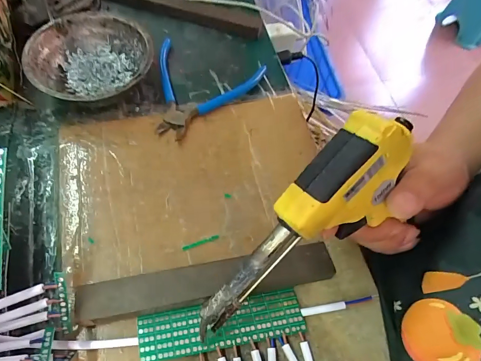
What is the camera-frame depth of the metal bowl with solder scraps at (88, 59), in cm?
34.6
